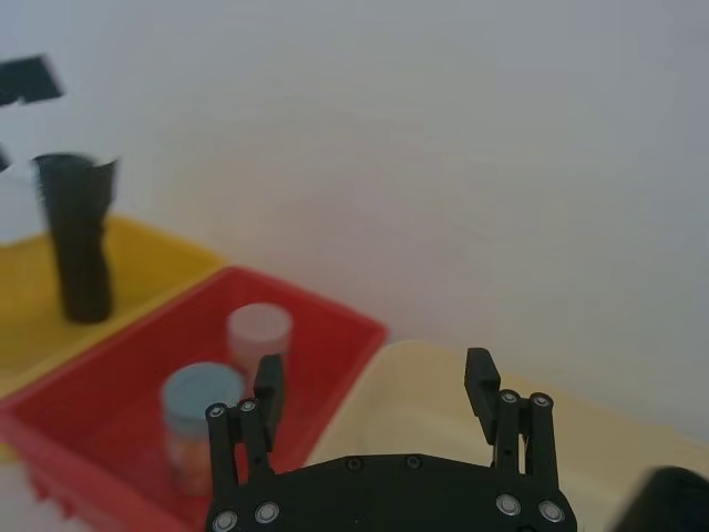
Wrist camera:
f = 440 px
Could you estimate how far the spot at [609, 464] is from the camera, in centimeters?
Maybe 37.8cm.

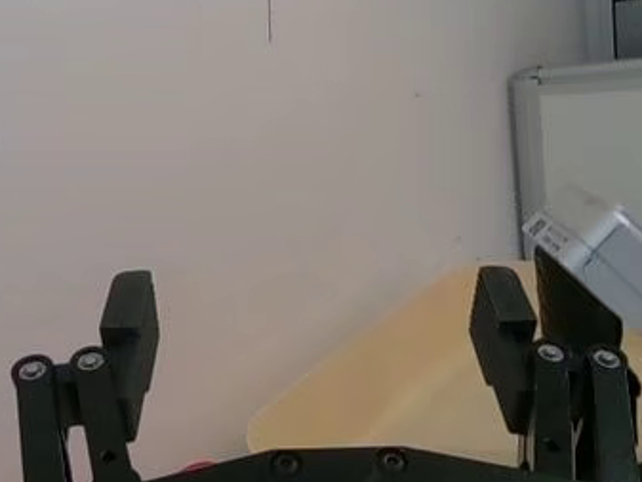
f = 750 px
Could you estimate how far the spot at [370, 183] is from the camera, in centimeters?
Maybe 73.9cm.

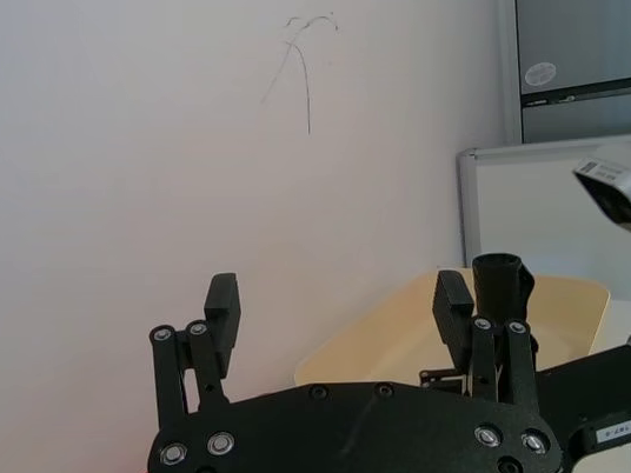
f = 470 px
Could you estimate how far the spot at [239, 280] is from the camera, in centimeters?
Maybe 52.0cm.

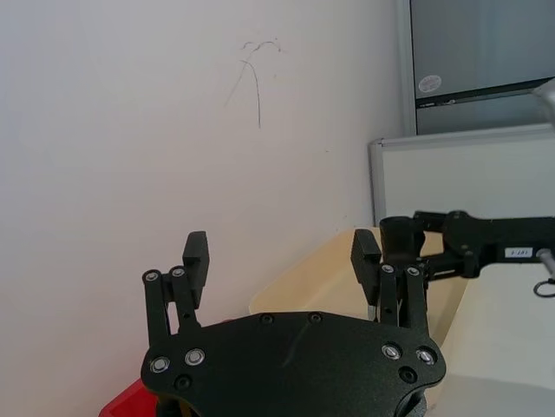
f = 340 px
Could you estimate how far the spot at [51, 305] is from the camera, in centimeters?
Maybe 34.3cm.

